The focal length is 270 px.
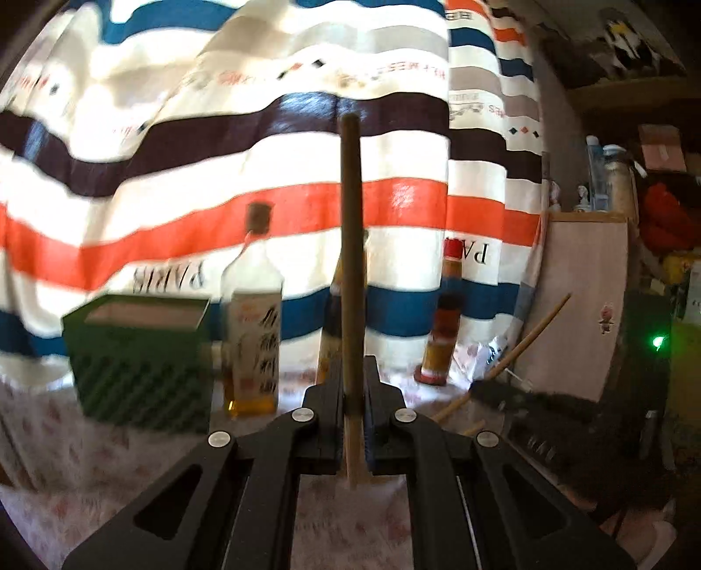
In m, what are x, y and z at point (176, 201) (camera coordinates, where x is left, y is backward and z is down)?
(0.210, -0.267, -0.112)

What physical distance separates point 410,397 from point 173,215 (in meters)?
0.428

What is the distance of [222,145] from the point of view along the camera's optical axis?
0.281 metres

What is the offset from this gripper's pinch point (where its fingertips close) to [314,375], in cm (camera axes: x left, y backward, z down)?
(5.5, -29.0, 9.9)

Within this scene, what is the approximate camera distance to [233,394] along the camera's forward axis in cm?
28.1

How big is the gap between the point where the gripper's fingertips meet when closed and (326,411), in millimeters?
49

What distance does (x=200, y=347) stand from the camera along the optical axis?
233 millimetres

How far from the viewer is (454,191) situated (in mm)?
418

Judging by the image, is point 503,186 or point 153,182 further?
point 503,186

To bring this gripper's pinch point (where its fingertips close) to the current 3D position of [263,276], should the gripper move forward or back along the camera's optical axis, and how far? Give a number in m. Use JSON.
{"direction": "forward", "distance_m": 0.151}

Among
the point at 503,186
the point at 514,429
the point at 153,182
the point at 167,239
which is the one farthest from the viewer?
the point at 503,186

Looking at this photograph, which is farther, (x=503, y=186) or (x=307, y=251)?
(x=503, y=186)

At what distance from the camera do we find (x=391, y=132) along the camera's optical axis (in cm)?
30.2

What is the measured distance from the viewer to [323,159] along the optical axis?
0.308 m

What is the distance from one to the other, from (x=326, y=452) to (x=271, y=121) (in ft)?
1.133

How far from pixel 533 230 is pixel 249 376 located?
0.520 m

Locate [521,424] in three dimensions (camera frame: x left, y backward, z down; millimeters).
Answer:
(-97, -115, 73)

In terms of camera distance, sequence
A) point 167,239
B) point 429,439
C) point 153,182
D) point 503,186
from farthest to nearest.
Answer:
point 503,186 > point 167,239 > point 153,182 > point 429,439

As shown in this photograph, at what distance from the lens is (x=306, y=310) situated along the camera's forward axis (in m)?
0.357

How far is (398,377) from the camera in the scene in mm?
466

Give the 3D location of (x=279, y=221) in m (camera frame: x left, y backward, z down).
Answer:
(0.083, -0.308, -0.086)

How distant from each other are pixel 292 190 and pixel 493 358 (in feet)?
1.517

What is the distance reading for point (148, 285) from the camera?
0.979 feet

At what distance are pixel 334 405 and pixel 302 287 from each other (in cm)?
26.8

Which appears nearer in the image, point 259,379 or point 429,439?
point 429,439

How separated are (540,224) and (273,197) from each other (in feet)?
1.481

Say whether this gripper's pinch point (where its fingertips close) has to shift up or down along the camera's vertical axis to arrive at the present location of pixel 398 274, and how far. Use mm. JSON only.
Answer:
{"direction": "up", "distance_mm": 58}
